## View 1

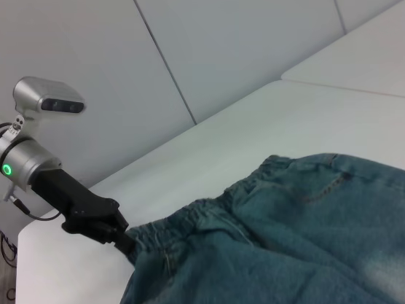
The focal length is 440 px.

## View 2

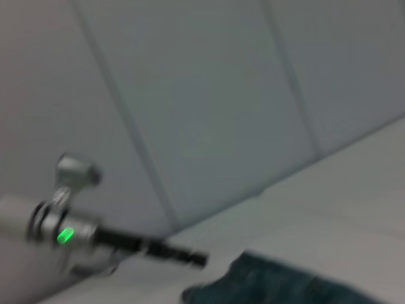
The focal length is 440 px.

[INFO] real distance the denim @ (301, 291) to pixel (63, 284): 51 centimetres.
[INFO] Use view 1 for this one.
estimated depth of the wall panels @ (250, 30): 88 centimetres.
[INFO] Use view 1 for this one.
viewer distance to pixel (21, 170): 51 centimetres.
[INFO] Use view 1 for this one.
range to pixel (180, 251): 48 centimetres.
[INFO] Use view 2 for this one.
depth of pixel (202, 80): 89 centimetres.
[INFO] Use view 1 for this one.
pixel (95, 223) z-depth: 49 centimetres.
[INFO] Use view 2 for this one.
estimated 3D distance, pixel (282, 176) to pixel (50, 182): 49 centimetres.
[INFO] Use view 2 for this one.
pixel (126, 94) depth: 84 centimetres.
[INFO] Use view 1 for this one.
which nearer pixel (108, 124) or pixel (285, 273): Pixel (285, 273).
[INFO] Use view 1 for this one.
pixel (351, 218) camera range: 43 centimetres.
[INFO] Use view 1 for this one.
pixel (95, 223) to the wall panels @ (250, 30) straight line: 54 centimetres.
